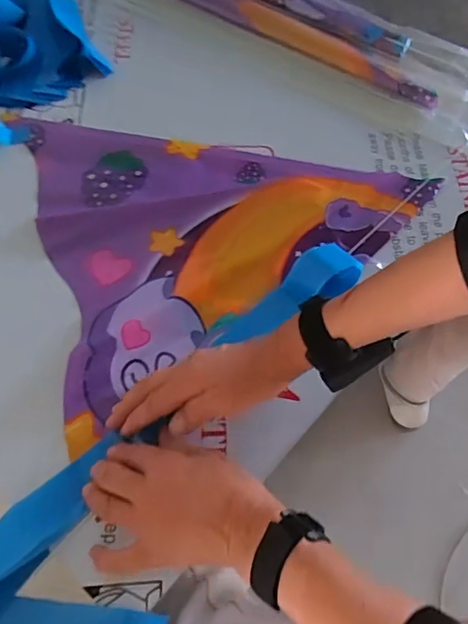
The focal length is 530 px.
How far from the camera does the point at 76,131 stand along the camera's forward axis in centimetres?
66.3

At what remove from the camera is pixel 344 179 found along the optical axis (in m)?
0.612

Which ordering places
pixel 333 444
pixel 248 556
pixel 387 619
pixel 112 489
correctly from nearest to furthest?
pixel 387 619, pixel 248 556, pixel 112 489, pixel 333 444

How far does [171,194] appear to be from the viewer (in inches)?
23.66

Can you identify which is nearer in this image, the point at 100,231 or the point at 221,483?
the point at 221,483

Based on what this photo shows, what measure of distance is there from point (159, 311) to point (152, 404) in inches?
4.40

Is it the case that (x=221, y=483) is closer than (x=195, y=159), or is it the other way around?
(x=221, y=483)

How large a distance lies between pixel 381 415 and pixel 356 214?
1.618 ft

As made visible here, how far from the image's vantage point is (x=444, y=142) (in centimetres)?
63.7

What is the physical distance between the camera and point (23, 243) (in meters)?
0.589

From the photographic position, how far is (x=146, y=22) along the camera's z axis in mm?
744

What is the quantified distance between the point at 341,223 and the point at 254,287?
0.421ft

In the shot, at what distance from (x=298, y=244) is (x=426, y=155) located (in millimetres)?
210

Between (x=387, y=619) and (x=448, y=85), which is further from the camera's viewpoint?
(x=448, y=85)

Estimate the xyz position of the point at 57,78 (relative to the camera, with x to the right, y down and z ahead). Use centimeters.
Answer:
(-22.3, -30.3, 70.6)

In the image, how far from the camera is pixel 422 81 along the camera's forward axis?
679 millimetres

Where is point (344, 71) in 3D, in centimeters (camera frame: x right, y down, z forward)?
(15.1, -32.6, 69.6)

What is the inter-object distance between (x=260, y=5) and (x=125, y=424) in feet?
2.027

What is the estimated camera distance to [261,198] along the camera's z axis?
0.591 meters

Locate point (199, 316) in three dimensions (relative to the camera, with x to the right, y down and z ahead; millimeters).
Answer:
(-33, 4, 543)

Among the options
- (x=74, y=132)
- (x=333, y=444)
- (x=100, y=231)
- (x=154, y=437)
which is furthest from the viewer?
(x=333, y=444)

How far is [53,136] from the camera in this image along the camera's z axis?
65.8 centimetres

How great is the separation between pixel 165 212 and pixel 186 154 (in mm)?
92
